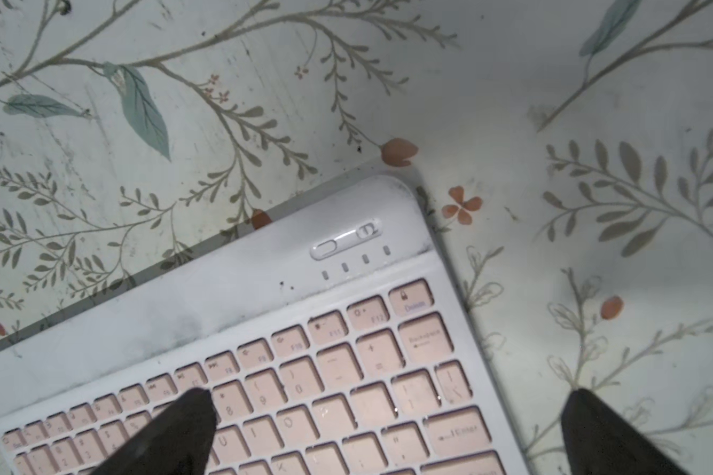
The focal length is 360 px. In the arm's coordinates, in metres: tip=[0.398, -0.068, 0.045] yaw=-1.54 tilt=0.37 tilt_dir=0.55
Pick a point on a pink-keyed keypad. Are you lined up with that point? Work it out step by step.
Pink-keyed keypad: at (315, 389)
Going straight down, the gripper lands at: (411, 343)
Offset right in the image ≈ -0.038 m
Offset up in the image ≈ -0.022 m
Image right, in the arm's axes = (cos(yaw), sin(yaw)) = (cos(-1.54), sin(-1.54)) = (0.031, -1.000)
Image up, in the arm's axes = (-sin(yaw), cos(yaw)) = (1.000, 0.031)
Move = offset right × image right + offset up × image up = -0.038 × (0.031, -1.000) + (-0.022) × (1.000, 0.031) = (-0.023, 0.037) m
Target = tip + move = (0.398, -0.068) + (-0.023, 0.037) = (0.375, -0.031) m
Distance to move = √((-0.023)² + 0.037²) = 0.044 m
Lined up (within 0.02 m)? 0.044 ≥ 0.02, so no
